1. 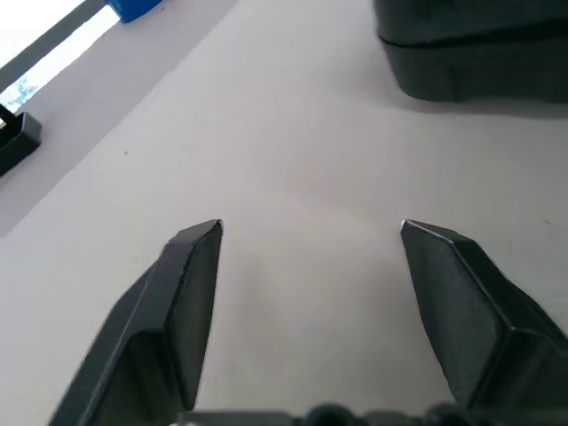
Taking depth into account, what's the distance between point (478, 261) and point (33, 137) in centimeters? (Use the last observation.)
Straight line: 43.4 cm.
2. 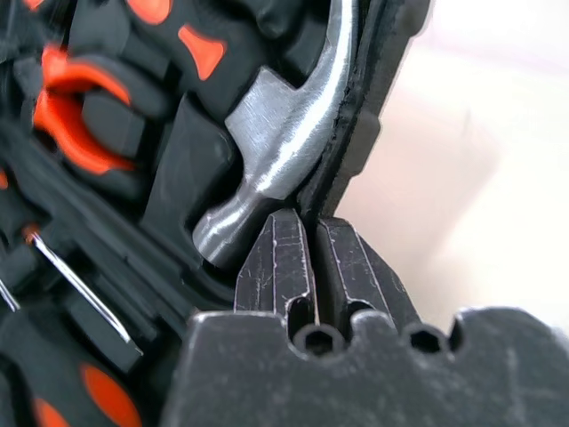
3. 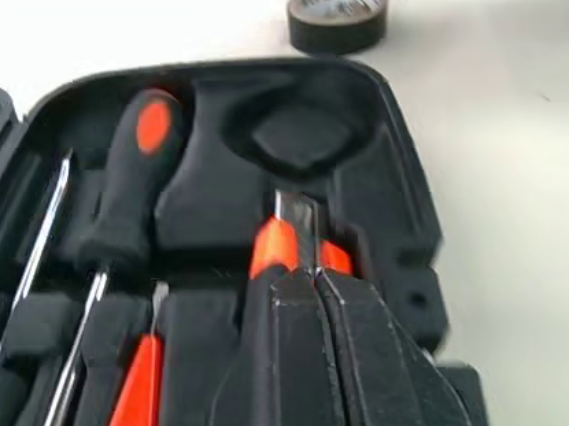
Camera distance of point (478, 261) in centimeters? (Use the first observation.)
Around 7.2 cm.
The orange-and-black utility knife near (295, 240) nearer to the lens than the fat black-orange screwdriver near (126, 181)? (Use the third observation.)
Yep
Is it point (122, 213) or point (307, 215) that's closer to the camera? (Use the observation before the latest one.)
I'd say point (307, 215).
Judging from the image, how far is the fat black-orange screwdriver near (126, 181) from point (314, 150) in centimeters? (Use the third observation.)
My estimate is 6.7 cm.
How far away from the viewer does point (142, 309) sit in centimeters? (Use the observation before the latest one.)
Point (142, 309) sits about 10.4 cm away.
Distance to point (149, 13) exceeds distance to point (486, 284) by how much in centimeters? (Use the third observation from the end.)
The gap is 45.2 cm.
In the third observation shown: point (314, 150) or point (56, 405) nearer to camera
Point (56, 405), it seems.
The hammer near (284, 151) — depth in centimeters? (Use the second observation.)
8.6 cm or so.
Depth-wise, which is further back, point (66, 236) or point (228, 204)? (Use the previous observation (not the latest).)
Point (66, 236), by depth.
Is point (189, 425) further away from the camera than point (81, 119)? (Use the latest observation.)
Nope
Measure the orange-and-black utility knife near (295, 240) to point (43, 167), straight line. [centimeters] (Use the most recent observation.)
11.1 cm
